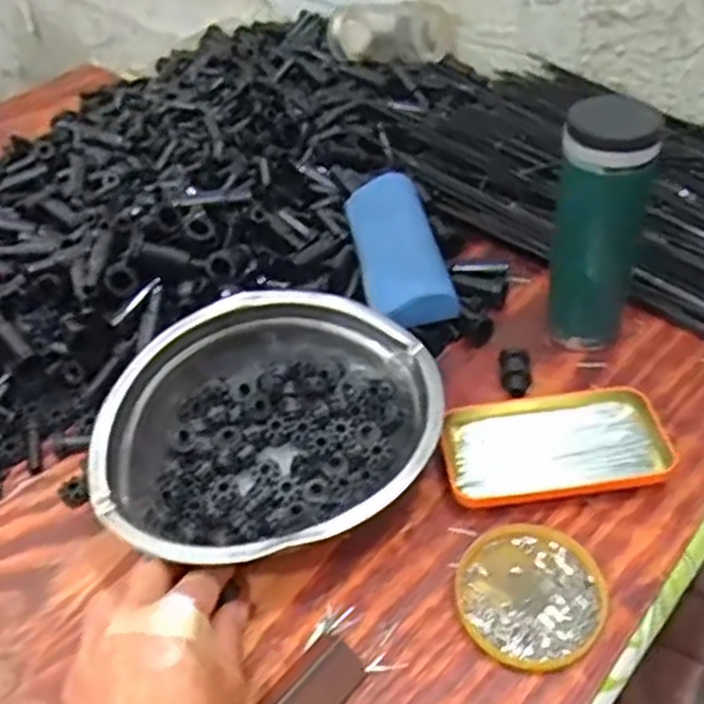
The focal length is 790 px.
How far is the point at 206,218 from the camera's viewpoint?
24.69 inches

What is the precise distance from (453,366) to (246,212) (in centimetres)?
21.7

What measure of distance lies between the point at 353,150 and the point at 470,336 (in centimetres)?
26.7

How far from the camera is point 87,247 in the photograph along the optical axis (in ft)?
2.081

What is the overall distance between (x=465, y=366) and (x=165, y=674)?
323mm

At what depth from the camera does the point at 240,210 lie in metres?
0.661

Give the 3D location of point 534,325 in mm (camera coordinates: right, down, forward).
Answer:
(143, -21, 618)

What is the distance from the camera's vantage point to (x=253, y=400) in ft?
1.795

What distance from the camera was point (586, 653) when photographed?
0.438 meters

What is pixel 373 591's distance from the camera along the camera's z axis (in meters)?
0.474

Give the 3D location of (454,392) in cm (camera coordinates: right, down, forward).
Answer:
(7.9, 3.1, 60.5)

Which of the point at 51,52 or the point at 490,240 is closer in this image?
the point at 490,240

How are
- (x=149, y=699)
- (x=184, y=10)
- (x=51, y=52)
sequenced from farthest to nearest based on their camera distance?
(x=51, y=52) → (x=184, y=10) → (x=149, y=699)

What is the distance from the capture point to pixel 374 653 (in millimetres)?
447

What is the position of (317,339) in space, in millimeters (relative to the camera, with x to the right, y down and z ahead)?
(-25, -10, 582)

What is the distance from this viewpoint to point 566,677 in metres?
0.433

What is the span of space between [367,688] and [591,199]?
14.53 inches

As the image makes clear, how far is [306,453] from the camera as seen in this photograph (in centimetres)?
53.2

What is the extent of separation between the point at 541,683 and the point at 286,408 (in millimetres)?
234

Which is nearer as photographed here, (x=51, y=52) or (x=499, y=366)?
(x=499, y=366)

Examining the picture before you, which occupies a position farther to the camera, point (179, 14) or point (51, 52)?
point (51, 52)

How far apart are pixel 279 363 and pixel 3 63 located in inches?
63.48

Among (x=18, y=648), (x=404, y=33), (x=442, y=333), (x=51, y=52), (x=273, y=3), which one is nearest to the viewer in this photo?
(x=18, y=648)
